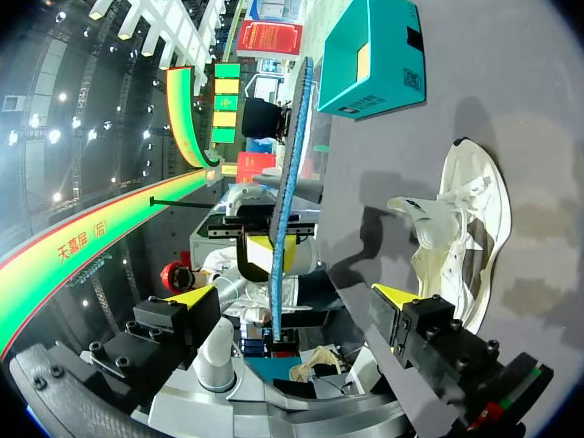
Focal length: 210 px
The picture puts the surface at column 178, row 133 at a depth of 6.4 metres.
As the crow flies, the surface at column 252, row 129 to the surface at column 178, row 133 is 2.9 metres.
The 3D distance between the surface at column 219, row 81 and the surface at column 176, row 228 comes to 5.7 metres.
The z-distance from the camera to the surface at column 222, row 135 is 7.1 metres.
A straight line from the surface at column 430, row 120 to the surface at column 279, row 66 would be 7.9 metres long.
